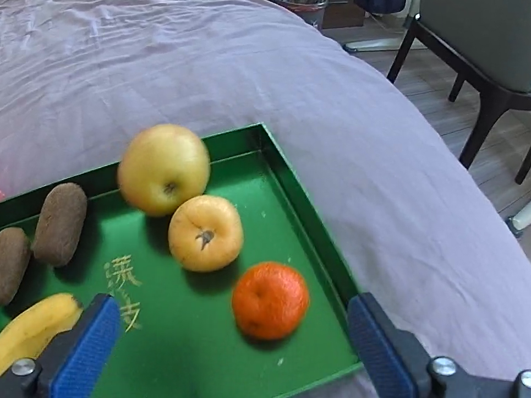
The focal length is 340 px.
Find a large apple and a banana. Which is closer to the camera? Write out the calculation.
Large apple: at (165, 164), depth ≈ 22.8 cm
Banana: at (31, 331), depth ≈ 18.6 cm
Depths: 18.6 < 22.8
Answer: banana
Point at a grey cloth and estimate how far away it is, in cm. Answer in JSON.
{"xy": [110, 32], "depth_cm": 49.2}
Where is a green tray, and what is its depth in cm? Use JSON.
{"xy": [184, 368], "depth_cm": 19.9}
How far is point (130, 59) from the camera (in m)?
0.427
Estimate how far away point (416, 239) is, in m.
0.236
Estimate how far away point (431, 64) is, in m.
1.369
